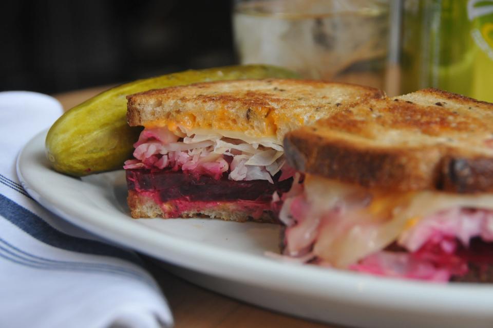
the green pickle at (109,124) physical width	33 millimeters
depth of the sandwich at (222,145)	388 millimeters
the toasted bread slice at (246,105) major axis length	113 millimeters
